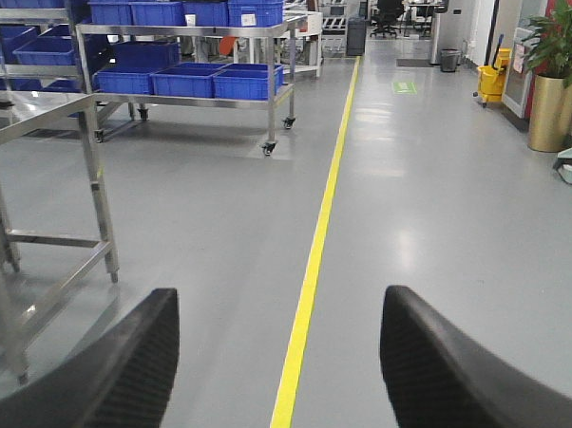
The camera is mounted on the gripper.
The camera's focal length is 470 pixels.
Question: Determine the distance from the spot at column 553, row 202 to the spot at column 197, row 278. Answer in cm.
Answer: 206.2 centimeters

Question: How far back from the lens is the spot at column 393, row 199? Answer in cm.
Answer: Close to 274.7 centimeters.

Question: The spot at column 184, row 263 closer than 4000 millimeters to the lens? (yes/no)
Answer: Yes

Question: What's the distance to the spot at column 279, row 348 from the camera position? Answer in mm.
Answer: About 1625 millimeters.

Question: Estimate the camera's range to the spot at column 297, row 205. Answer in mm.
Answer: Somewhere near 2677 millimeters.

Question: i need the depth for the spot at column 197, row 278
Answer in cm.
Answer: Around 200.8 centimeters.

